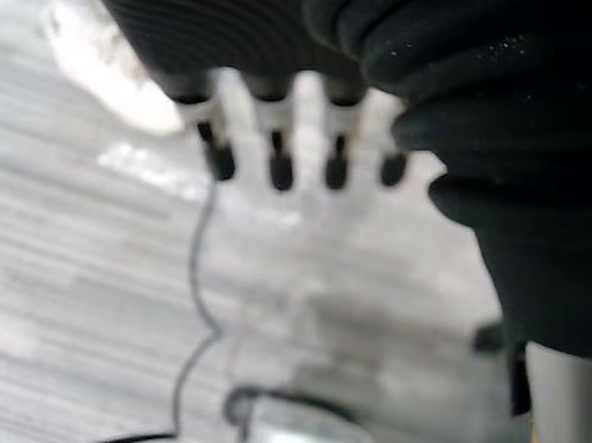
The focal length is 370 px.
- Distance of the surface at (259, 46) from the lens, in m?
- 0.094 meters
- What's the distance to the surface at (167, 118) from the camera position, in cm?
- 63.7 centimeters
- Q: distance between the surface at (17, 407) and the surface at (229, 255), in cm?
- 33.8 centimeters
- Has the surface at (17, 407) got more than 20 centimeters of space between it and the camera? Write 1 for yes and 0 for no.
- 1
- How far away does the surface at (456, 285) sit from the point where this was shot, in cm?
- 60.0 centimeters
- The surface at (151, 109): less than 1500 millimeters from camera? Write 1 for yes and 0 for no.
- 1
